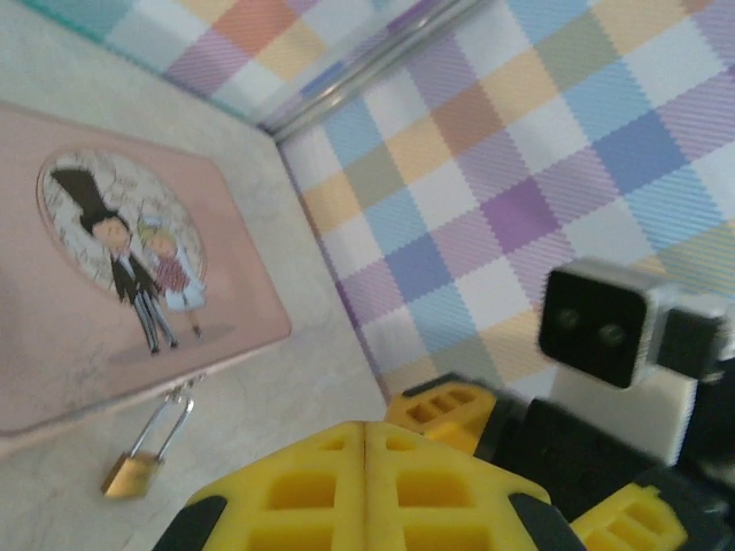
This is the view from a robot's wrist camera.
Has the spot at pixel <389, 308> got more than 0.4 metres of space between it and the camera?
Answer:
yes
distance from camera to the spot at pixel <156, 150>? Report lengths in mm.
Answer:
Depth: 342 millimetres.
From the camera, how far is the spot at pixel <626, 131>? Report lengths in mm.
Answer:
622 millimetres or so.
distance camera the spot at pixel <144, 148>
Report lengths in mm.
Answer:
Around 330 millimetres.
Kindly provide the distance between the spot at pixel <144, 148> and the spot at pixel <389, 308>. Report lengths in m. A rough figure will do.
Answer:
I get 0.50 metres.
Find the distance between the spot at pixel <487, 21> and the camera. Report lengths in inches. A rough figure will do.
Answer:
That's 28 inches.
